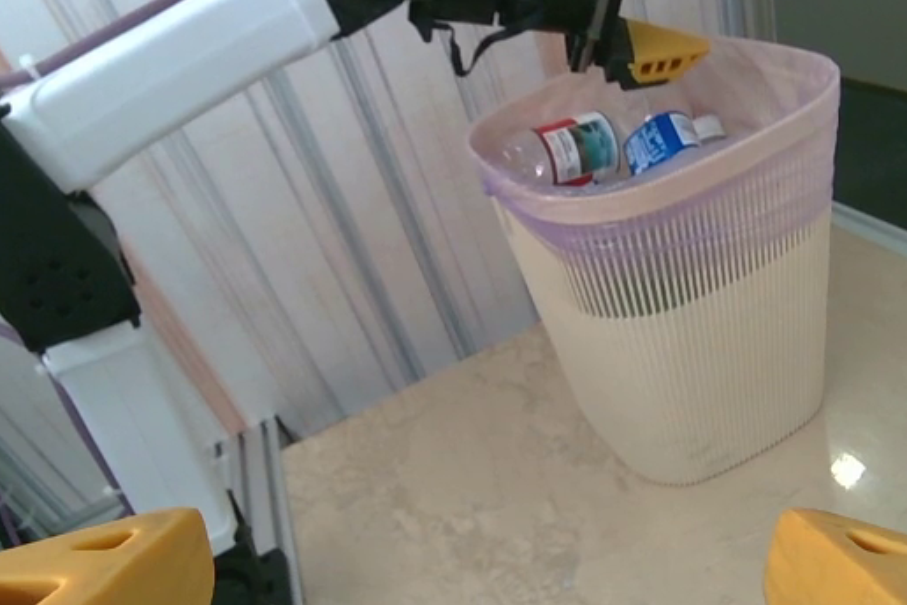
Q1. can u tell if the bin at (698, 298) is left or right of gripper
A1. Right

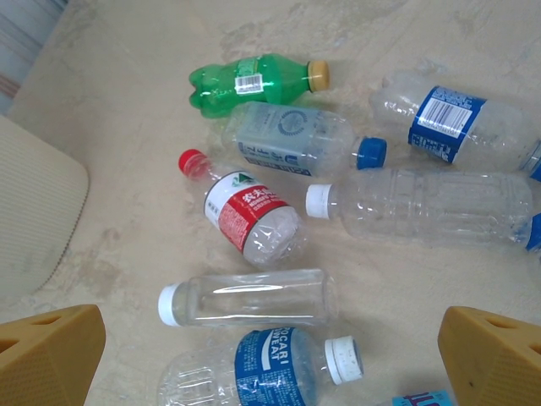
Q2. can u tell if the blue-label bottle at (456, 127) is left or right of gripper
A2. Right

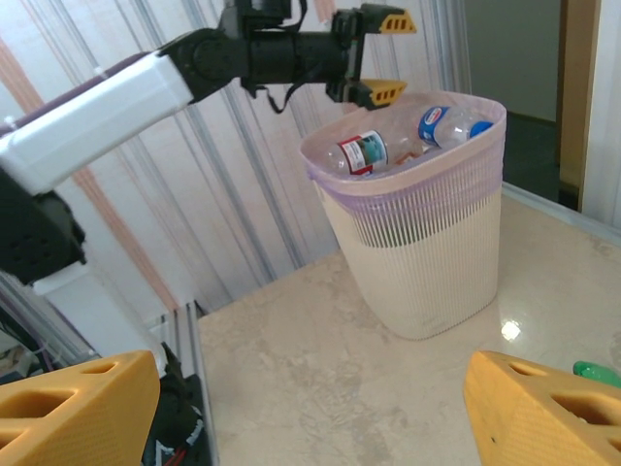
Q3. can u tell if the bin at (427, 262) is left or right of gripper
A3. Right

